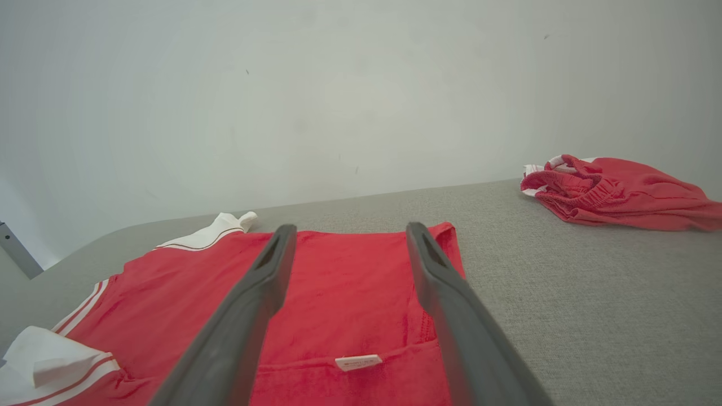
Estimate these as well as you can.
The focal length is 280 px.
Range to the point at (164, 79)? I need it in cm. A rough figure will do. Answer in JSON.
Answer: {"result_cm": 60}
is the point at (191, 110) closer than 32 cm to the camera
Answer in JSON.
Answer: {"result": false}
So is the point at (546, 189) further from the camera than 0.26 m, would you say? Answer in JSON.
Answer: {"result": true}
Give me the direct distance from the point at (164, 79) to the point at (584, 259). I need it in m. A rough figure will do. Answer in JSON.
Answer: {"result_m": 0.82}
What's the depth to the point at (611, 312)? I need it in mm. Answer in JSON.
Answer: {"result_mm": 203}
